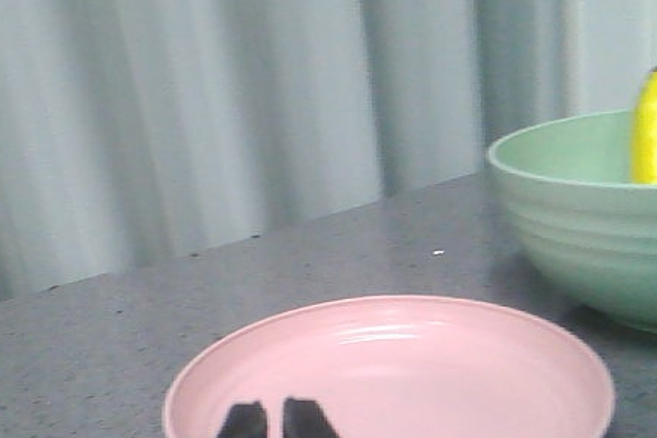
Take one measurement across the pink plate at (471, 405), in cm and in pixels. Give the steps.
Real size ~ 19.1 cm
Opposite edges: (168, 395), (606, 427)
Size in the image = sqrt((606 - 168)**2 + (427 - 395)**2) = 439 px
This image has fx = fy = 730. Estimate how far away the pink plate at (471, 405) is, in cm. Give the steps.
Depth = focal length * real size / size in the image = 730 * 19.1 / 439 = 31.8 cm
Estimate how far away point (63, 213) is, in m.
0.631
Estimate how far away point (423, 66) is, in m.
0.753
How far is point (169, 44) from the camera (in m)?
0.641
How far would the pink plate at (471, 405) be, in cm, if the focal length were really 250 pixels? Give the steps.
Depth = focal length * real size / size in the image = 250 * 19.1 / 439 = 10.9 cm
